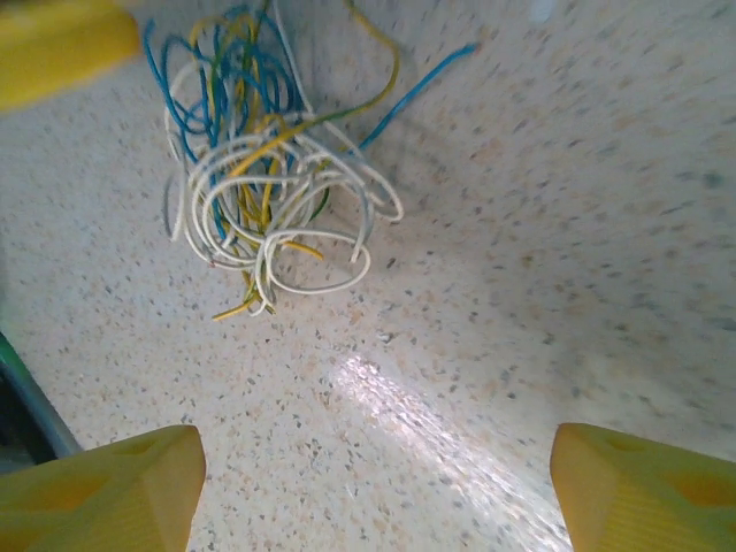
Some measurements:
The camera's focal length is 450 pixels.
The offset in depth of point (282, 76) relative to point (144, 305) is -4.1 cm.
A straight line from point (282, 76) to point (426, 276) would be 10.4 cm long.
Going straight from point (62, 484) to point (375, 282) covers 11.1 cm.
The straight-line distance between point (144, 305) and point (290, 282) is 9.3 cm.
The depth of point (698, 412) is 11.8 cm.
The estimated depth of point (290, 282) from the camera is 18.3 cm.
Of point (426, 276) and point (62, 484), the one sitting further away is point (426, 276).
